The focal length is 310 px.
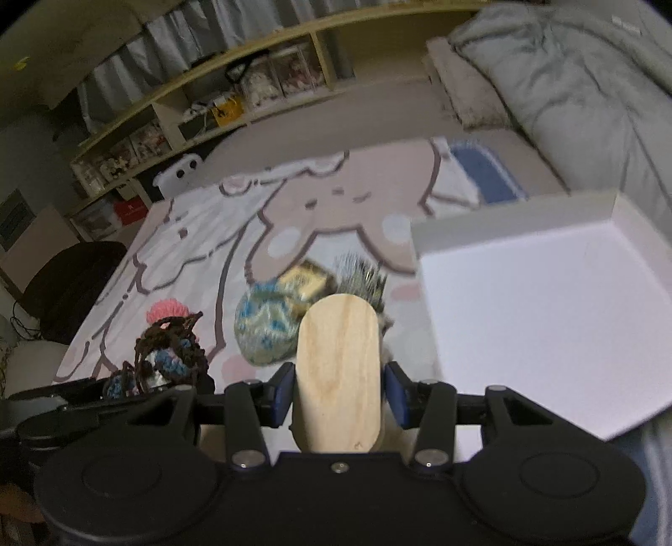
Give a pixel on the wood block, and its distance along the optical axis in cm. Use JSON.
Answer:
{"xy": [338, 370], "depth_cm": 12.5}

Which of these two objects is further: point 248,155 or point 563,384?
point 248,155

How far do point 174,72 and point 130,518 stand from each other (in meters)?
1.685

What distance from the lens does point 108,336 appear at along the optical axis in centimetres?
40.9

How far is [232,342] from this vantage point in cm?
35.5

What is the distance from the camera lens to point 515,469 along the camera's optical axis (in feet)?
0.156

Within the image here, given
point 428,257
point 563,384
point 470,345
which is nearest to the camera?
point 563,384

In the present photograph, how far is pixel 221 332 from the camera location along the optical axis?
370 mm

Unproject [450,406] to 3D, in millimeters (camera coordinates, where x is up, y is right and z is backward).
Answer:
(-31, 29, -78)

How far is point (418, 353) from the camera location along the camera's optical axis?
0.293m

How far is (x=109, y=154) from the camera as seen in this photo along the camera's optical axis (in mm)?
1194

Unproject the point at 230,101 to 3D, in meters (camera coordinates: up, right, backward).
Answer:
(0.765, -0.449, -1.028)

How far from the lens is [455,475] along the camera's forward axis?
0.168ft

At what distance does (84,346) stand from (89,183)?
1389 millimetres

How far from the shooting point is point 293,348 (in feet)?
1.061

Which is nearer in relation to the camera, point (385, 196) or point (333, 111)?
point (385, 196)

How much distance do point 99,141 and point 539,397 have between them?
1.911 metres

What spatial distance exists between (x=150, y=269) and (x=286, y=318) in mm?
367
